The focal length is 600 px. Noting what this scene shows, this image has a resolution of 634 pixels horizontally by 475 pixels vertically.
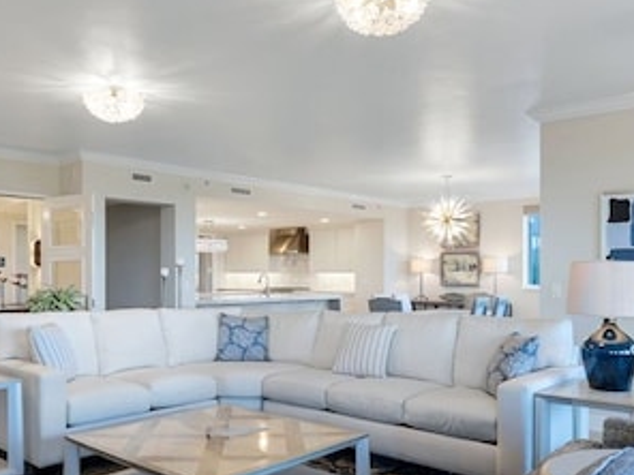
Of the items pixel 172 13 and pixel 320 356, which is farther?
pixel 320 356

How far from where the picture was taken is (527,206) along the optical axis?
399 inches

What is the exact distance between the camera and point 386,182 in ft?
29.8

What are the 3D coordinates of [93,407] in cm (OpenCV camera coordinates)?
(-141, 107, 364)

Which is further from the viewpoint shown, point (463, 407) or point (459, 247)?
point (459, 247)

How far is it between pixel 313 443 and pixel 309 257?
9.51 metres

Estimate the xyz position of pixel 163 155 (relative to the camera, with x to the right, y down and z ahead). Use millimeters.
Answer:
(-1724, -896, 6748)

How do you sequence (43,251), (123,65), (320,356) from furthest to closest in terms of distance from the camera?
(43,251) → (320,356) → (123,65)

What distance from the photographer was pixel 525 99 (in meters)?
4.93

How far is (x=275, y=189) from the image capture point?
8.71 meters

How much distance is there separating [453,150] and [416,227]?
4.77 m

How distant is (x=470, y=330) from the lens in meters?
4.14

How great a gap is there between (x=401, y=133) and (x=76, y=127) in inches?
120

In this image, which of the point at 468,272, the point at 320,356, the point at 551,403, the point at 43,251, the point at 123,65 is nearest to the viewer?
the point at 551,403

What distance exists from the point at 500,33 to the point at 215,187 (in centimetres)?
495

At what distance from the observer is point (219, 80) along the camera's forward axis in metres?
4.33

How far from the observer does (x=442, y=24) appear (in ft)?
11.4

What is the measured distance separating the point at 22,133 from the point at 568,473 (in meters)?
5.45

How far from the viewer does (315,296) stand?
9.73 metres

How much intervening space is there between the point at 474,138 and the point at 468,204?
4754 mm

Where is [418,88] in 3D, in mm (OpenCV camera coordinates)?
(731, -1075, 4632)

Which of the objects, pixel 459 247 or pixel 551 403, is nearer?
pixel 551 403

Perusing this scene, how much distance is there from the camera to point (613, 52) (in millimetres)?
3951
